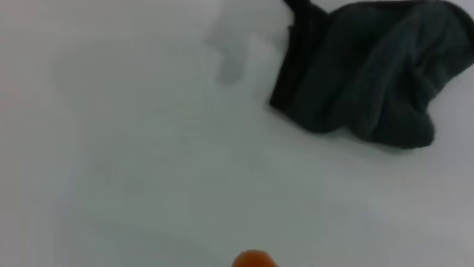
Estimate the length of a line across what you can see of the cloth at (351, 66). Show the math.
Physical size ≈ 10.2 cm
Opposite edges: (284, 60), (453, 77)
Size in pixels = √((453 − 284)² + (77 − 60)²) = 170 px
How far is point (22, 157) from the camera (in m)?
0.27
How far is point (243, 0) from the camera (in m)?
0.34
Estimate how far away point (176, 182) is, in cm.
27.2
